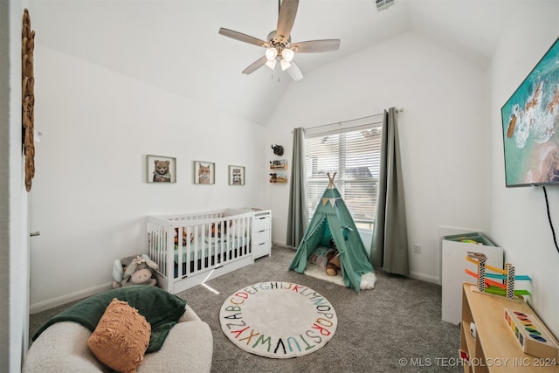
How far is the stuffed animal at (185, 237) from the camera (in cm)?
275.0
